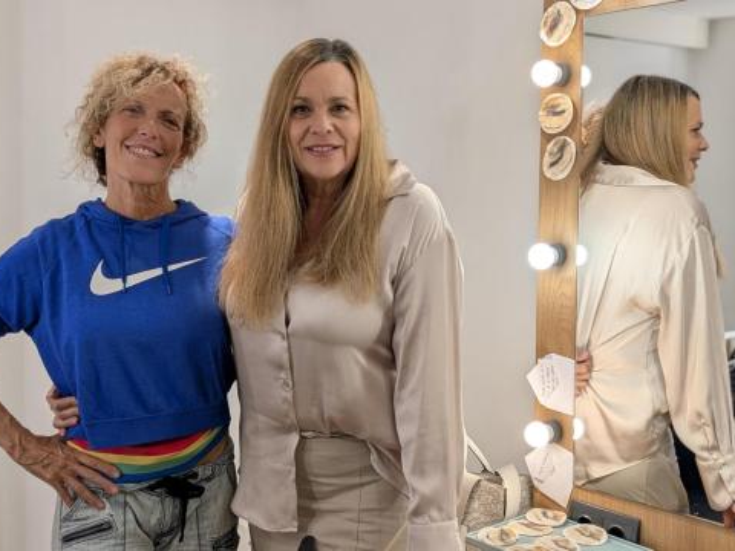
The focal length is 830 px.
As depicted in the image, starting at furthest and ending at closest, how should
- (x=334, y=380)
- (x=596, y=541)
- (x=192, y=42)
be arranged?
(x=192, y=42), (x=596, y=541), (x=334, y=380)

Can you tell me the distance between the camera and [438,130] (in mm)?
2033

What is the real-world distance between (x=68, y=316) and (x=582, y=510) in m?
1.08

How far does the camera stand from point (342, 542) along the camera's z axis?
4.55ft

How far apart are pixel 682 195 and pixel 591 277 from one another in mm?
248

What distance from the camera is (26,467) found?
1464mm

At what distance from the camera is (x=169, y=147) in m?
1.48

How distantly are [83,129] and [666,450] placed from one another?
48.1 inches

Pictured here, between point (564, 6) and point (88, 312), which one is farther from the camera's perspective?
point (564, 6)

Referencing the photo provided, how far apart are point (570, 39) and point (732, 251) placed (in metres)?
0.54

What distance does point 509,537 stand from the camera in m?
1.61

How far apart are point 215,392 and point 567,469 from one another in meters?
0.76

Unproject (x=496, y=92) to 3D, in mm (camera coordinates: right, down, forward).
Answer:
(290, -410, 1871)

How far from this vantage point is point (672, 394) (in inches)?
60.0

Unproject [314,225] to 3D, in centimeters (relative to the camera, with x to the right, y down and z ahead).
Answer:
(-9, -8, 139)

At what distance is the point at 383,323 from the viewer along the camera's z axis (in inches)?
51.9

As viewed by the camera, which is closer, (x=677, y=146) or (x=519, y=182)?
(x=677, y=146)

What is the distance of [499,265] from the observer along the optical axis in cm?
190

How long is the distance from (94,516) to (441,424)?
2.00ft

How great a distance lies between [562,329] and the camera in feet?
5.67

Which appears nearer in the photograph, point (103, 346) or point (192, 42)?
point (103, 346)

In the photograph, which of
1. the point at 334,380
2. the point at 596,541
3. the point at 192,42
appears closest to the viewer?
the point at 334,380

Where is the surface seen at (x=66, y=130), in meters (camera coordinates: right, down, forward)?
(-0.74, -0.36, 2.03)
